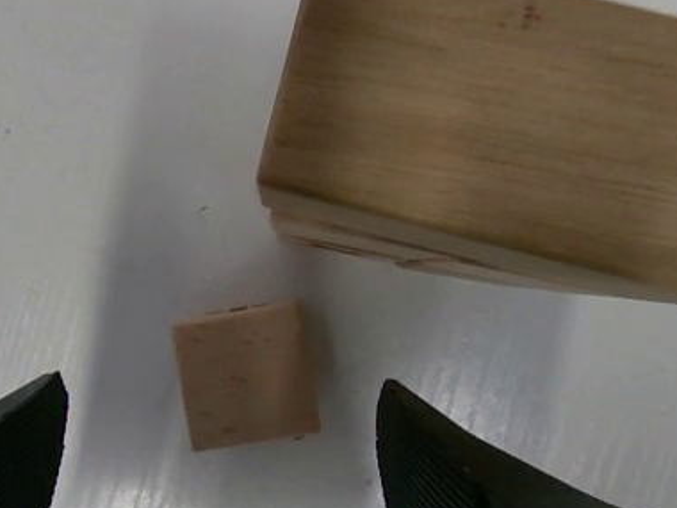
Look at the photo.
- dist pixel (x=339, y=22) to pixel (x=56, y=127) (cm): 12.2
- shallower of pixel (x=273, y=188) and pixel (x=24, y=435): pixel (x=273, y=188)
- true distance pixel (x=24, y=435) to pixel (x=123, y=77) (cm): 10.2
